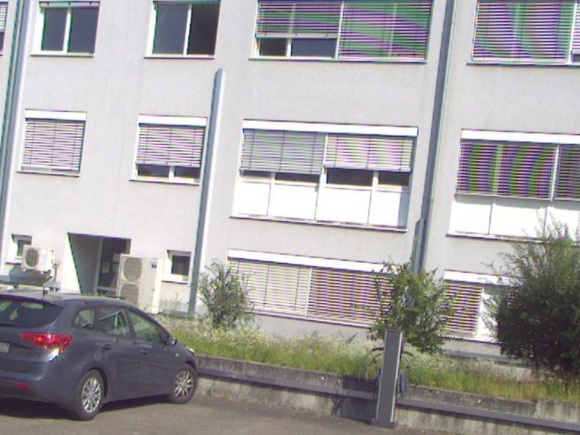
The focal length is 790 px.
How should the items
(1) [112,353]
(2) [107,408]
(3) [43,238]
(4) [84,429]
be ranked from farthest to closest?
(3) [43,238] > (2) [107,408] > (1) [112,353] > (4) [84,429]

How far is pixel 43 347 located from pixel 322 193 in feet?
36.6

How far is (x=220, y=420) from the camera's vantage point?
35.5 ft

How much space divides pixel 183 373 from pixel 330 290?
7354mm

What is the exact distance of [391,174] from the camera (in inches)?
876

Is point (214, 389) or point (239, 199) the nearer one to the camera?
point (214, 389)

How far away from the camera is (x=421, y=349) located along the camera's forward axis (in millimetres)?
15801

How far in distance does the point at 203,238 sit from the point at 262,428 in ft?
31.3

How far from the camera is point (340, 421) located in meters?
12.1

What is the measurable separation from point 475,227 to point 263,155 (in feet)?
17.5

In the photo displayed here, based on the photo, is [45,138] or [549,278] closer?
[549,278]

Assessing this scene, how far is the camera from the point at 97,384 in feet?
31.5

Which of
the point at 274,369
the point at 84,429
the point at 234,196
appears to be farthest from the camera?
the point at 234,196

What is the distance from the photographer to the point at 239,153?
64.9 feet

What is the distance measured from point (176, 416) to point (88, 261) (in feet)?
39.4

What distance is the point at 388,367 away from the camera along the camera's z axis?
12.1 metres

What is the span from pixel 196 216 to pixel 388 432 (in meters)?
9.70

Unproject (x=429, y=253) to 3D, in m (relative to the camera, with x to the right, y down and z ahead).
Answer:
(3.16, 0.81, 18.13)

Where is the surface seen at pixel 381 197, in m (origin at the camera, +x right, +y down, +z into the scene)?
(2.13, -0.42, 18.79)

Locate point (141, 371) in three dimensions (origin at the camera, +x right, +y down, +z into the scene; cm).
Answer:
(-204, 204, 1070)

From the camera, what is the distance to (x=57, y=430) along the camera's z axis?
8.47 m

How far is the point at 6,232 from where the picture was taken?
21363 millimetres

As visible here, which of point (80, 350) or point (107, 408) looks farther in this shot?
point (107, 408)
